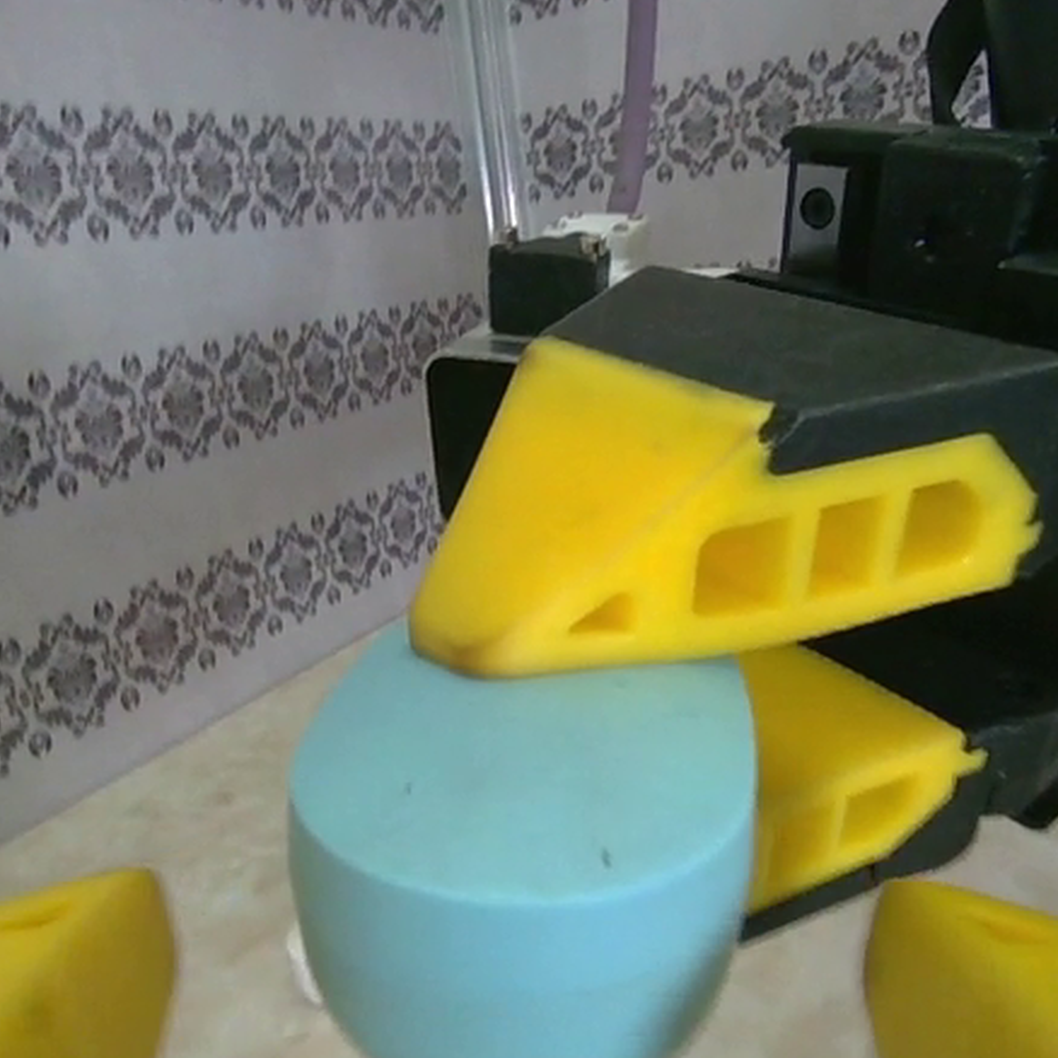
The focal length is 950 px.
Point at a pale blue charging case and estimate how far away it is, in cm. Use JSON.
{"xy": [522, 851], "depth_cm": 7.3}
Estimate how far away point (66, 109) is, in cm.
51.3
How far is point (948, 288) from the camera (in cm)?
12.5
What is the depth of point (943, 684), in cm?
12.4
